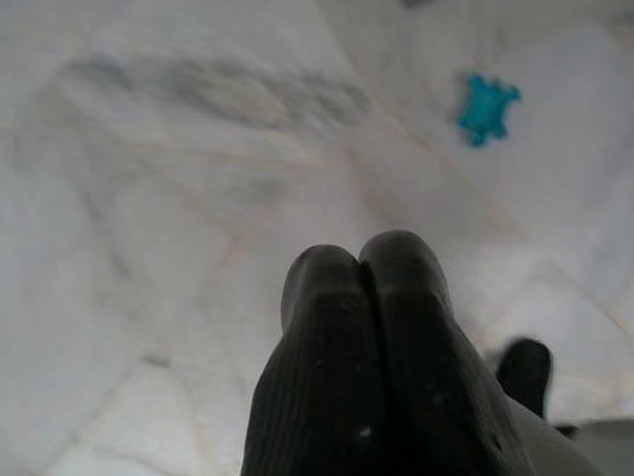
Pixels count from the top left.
Prompt: What is the distance between the camera and the floor seen at 117,171?
a: 107.0 cm
b: 62.8 cm
Response: b

Prompt: From where this photo was taken, how far away is the spot at 573,227?
a: 63.8 cm
b: 16.5 cm
c: 32.5 cm
Response: a

Prompt: Let me know the depth of the spot at 555,316.
a: 63.2 cm
b: 123.3 cm
c: 240.8 cm
d: 32.3 cm
Response: a

Prompt: How far away from the viewer does the spot at 95,101 sit?
a: 64.1 cm
b: 45.4 cm
Response: a

Prompt: How far is the spot at 512,45 from me, looking through this camera?
a: 64.8 cm
b: 137.4 cm
Response: a

Prompt: Depth reading at the spot at 230,192?
a: 62.8 cm
b: 33.0 cm
c: 228.0 cm
d: 119.7 cm
Response: a

